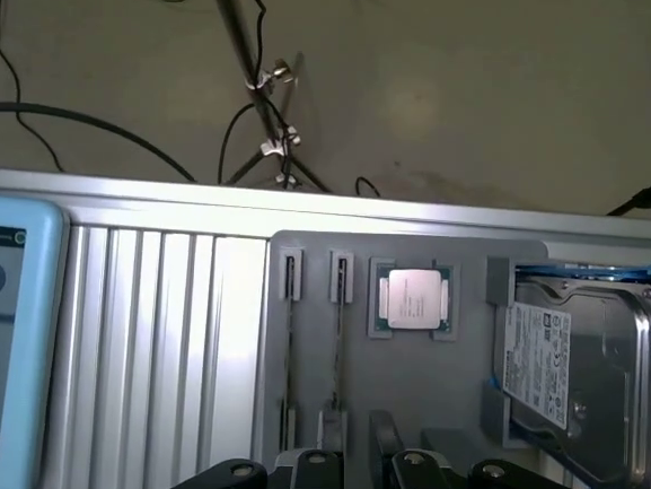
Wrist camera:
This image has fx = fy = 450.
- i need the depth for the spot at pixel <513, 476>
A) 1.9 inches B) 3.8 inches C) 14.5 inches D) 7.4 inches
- B
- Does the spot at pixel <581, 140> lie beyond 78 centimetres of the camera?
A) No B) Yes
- B
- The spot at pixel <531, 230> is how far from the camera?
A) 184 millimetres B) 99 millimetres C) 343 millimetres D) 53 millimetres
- C
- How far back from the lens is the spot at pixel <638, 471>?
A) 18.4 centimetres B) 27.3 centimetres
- A
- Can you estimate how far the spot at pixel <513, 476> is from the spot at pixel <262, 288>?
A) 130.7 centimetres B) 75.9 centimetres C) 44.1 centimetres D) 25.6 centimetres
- D
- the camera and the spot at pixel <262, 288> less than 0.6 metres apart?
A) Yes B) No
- A
